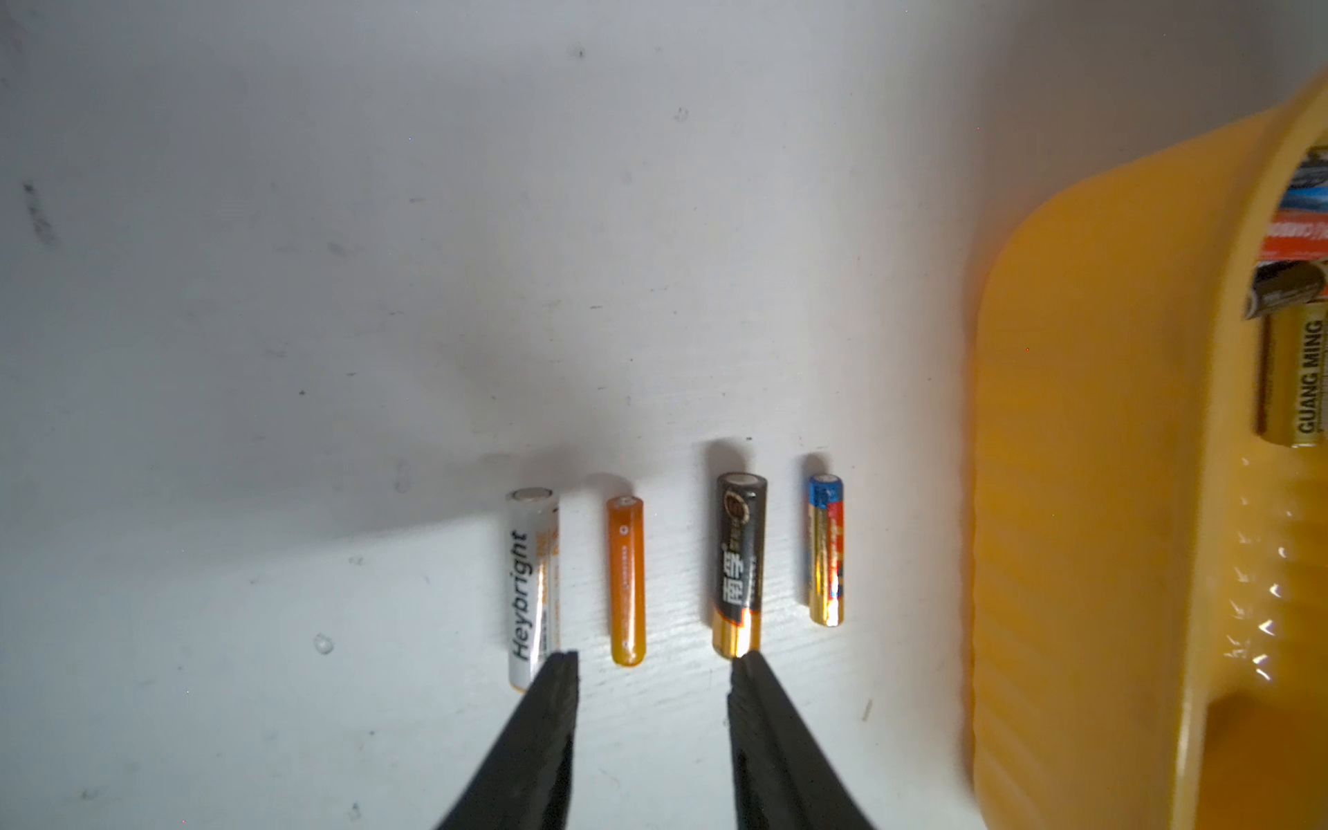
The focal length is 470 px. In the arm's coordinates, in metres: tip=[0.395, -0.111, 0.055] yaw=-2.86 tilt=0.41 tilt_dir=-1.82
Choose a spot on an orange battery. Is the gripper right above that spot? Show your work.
Orange battery: at (626, 576)
Where the gripper would land: (633, 589)
Gap right in the picture ≈ -0.001 m
Gap up in the picture ≈ 0.003 m
Picture right, in the arm's axes = (cos(yaw), sin(yaw)) = (cos(-2.86), sin(-2.86)) = (-0.961, -0.278)
Picture up, in the arm's axes = (-sin(yaw), cos(yaw)) = (0.278, -0.961)
Move = gap right × picture right + gap up × picture up = -0.001 × (-0.961, -0.278) + 0.003 × (0.278, -0.961) = (0.002, -0.003) m
Goal = tip + move = (0.395, -0.111) + (0.002, -0.003) = (0.397, -0.114) m
Length of the move = √(0.002² + (-0.003)²) = 0.004 m
Lined up (within 0.02 m)? 0.004 < 0.02, so yes
